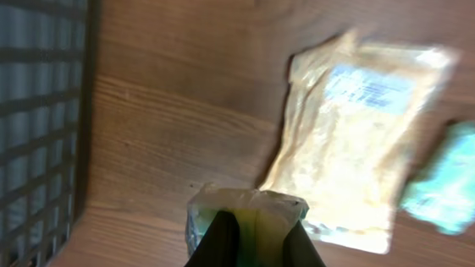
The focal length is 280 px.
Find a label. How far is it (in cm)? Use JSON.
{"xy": [366, 87], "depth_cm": 25.5}
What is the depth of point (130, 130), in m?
0.32
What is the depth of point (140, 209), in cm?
34.9
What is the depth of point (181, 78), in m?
0.30
